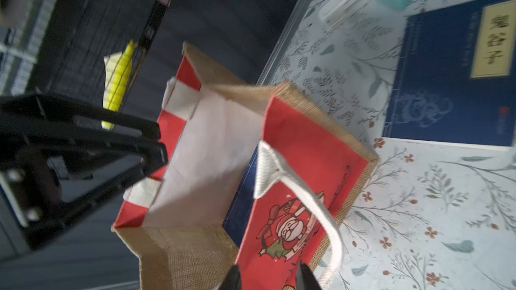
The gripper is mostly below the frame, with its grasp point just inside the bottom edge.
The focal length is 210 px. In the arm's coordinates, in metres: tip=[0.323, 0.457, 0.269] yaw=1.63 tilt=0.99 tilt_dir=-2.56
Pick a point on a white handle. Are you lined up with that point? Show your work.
White handle: at (273, 169)
Spot straight below the gripper: (384, 254)
Error right in the image ~ -0.016 m
Error up in the image ~ 0.056 m
Image right, in the arm's axes = (cos(yaw), sin(yaw)) = (cos(1.63), sin(1.63)) = (-0.059, 0.998)
Image up, in the arm's axes = (-sin(yaw), cos(yaw)) = (-0.998, -0.059)
Move = error right * image right + error up * image up = -0.016 * (-0.059, 0.998) + 0.056 * (-0.998, -0.059) = (-0.055, -0.019) m
New position = tip + move = (0.323, 0.457) + (-0.055, -0.019) = (0.268, 0.438) m
Distance to move = sqrt((-0.055)**2 + (-0.019)**2) = 0.058 m
Lined up (within 0.02 m)? 0.058 >= 0.02, so no
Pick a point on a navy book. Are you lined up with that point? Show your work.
Navy book: at (456, 92)
Spot straight below the gripper: (384, 254)
Error right in the image ~ 0.116 m
Error up in the image ~ 0.185 m
Image right, in the arm's axes = (cos(yaw), sin(yaw)) = (cos(1.63), sin(1.63)) = (-0.059, 0.998)
Image up, in the arm's axes = (-sin(yaw), cos(yaw)) = (-0.998, -0.059)
Move = error right * image right + error up * image up = 0.116 * (-0.059, 0.998) + 0.185 * (-0.998, -0.059) = (-0.191, 0.105) m
New position = tip + move = (0.323, 0.457) + (-0.191, 0.105) = (0.132, 0.562) m
Distance to move = sqrt((-0.191)**2 + 0.105**2) = 0.218 m
Lined up (within 0.02 m)? 0.218 >= 0.02, so no
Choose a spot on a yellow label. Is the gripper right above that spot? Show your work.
Yellow label: at (495, 45)
Spot straight below the gripper: (384, 254)
Error right in the image ~ 0.163 m
Error up in the image ~ 0.229 m
Image right, in the arm's axes = (cos(yaw), sin(yaw)) = (cos(1.63), sin(1.63)) = (-0.059, 0.998)
Image up, in the arm's axes = (-sin(yaw), cos(yaw)) = (-0.998, -0.059)
Move = error right * image right + error up * image up = 0.163 * (-0.059, 0.998) + 0.229 * (-0.998, -0.059) = (-0.238, 0.149) m
New position = tip + move = (0.323, 0.457) + (-0.238, 0.149) = (0.085, 0.606) m
Distance to move = sqrt((-0.238)**2 + 0.149**2) = 0.281 m
Lined up (within 0.02 m)? 0.281 >= 0.02, so no
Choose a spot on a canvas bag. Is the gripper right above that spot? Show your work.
Canvas bag: at (226, 113)
Spot straight below the gripper: (384, 254)
Error right in the image ~ -0.136 m
Error up in the image ~ 0.166 m
Image right, in the arm's axes = (cos(yaw), sin(yaw)) = (cos(1.63), sin(1.63)) = (-0.059, 0.998)
Image up, in the arm's axes = (-sin(yaw), cos(yaw)) = (-0.998, -0.059)
Move = error right * image right + error up * image up = -0.136 * (-0.059, 0.998) + 0.166 * (-0.998, -0.059) = (-0.158, -0.146) m
New position = tip + move = (0.323, 0.457) + (-0.158, -0.146) = (0.165, 0.311) m
Distance to move = sqrt((-0.158)**2 + (-0.146)**2) = 0.215 m
Lined up (within 0.02 m)? 0.215 >= 0.02, so no
